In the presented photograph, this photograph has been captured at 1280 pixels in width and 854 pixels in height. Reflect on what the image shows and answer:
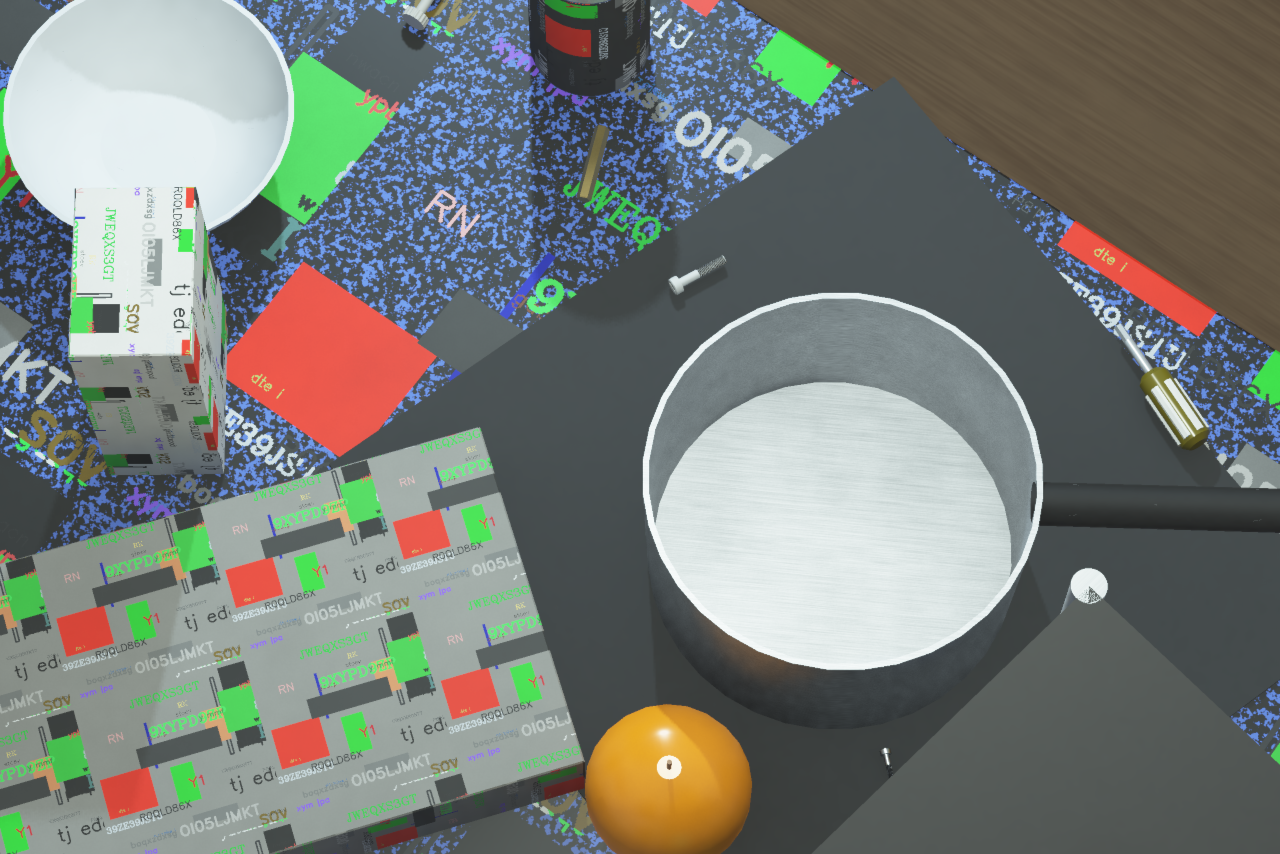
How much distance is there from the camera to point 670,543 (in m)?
2.125

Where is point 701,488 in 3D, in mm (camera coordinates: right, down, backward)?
(32, 32, -2136)

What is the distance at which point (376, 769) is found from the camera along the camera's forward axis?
6.673 feet

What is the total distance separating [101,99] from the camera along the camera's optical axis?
221.4 centimetres

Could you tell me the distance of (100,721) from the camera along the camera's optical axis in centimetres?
204.2

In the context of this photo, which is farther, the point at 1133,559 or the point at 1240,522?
the point at 1133,559

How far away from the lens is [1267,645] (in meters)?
2.111

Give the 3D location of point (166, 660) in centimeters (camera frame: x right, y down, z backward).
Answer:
(-24.0, 11.8, -205.3)

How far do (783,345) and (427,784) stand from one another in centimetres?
29.4

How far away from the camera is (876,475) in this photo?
213.8 cm

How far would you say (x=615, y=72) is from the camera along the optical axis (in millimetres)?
2195

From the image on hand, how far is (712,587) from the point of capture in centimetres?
211.7

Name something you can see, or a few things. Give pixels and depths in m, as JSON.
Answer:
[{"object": "bolt", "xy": [694, 275], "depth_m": 2.175}, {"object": "pot", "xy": [861, 508], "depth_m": 2.132}]

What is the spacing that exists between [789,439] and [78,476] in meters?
0.377

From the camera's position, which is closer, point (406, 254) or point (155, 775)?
point (155, 775)

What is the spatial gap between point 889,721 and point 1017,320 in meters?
0.235

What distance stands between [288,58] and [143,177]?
10.6 cm
